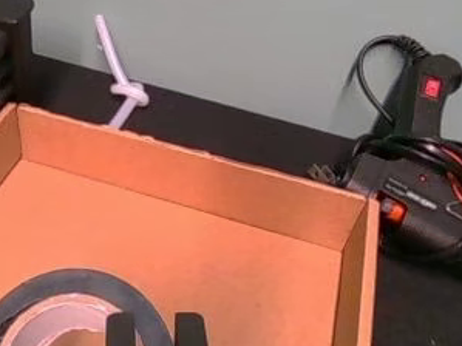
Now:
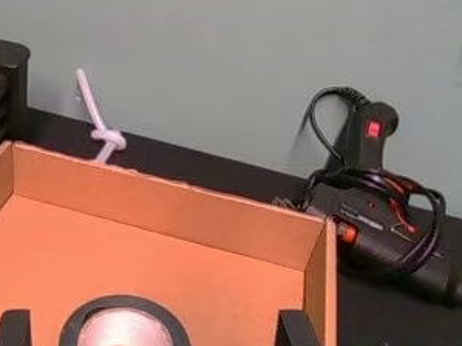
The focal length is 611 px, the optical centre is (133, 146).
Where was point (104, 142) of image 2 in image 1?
[124, 98]
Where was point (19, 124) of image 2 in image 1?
[25, 82]
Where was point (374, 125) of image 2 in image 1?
[433, 83]
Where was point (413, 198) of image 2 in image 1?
out of view
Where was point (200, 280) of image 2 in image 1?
[221, 261]
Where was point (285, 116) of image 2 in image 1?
[329, 67]
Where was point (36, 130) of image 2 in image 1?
[50, 84]
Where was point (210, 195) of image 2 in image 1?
[235, 167]
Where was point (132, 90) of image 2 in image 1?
[156, 38]
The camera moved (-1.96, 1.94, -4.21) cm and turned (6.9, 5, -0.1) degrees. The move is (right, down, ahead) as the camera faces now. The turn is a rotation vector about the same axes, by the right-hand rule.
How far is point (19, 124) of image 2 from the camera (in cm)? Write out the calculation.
Match in image 1: (25, 82)
Lens distortion: small
Corrected for the turn = (25, 82) rotated by (-6.9, -5, 0.1) degrees = (-30, 155)
Shift in x = -30 - 19 = -49 px
Pixels from centre = -30 - 133 = -163 px
Depth = (focal length · move right - pixels from centre · move ahead) / shift = (611 · (-1.96) - (-163) · (-4.21)) / (-49) = (-1197.56 - 686.23) / (-49) = -1883.79 / (-49) = 38.4 cm
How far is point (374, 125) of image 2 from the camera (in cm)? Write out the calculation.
Match in image 1: (433, 83)
Lens distortion: small
Corrected for the turn = (433, 83) rotated by (-6.9, -5, 0.1) degrees = (368, 158)
Shift in y = 158 - 125 = 33 px
Pixels from centre = 158 - 146 = 12 px
Depth = (focal length · move down - pixels from centre · move ahead) / shift = (611 · 1.94 - 12 · (-4.21)) / 33 = (1185.34 - (-50.52)) / 33 = 1235.86 / 33 = 37.5 cm
